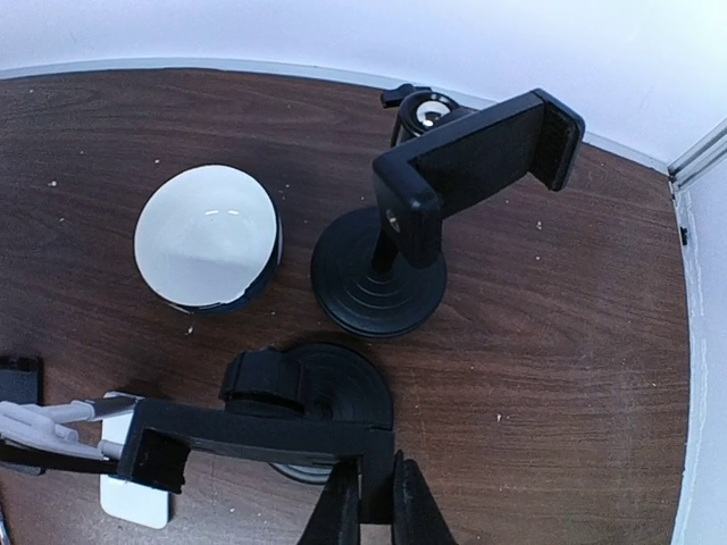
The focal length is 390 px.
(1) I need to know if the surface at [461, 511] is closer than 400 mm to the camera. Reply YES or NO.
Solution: YES
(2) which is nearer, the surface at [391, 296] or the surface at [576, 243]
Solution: the surface at [391, 296]
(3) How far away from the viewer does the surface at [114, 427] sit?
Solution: 254 mm
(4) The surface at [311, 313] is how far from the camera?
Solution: 308 mm
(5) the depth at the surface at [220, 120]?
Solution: 361 mm
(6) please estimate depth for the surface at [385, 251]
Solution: 264 mm
